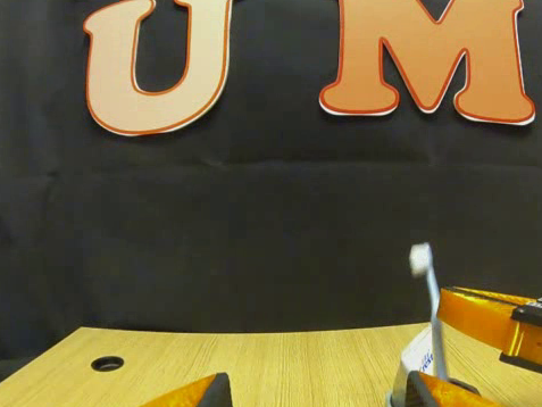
I need the actual distance from the surface at (513,109) to the surface at (439,231), not the on-screen one. [centimetres] Return JSON.
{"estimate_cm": 28}

Relative to the camera, is the surface at (53,76) nearer than the surface at (513,109)? Return JSON.
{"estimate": false}

Camera distance of the surface at (364,31) (centimetres)? Return JSON.
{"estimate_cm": 52}

What's the spatial distance between the surface at (436,6) and the surface at (422,142) (centimetres)? Return JSON.
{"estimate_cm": 30}

From where this photo was taken, how far away is the surface at (439,231) (centimetres)? Return JSON.
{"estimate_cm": 53}

How far is the surface at (441,58) from where the picture was taken (centimetres)? Return JSON.
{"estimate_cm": 51}

